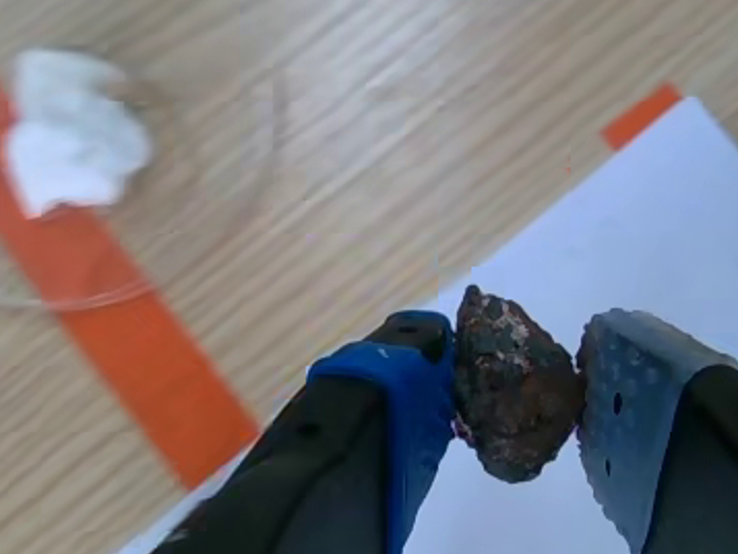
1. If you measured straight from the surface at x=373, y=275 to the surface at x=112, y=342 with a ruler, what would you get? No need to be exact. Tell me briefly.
The surface at x=373, y=275 and the surface at x=112, y=342 are 6 cm apart.
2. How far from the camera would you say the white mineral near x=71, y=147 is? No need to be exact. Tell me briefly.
The white mineral near x=71, y=147 lies at roughly 17 cm from the camera.
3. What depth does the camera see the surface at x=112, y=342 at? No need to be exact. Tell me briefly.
The range from the camera to the surface at x=112, y=342 is 18 cm.
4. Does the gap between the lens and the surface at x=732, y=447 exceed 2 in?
yes
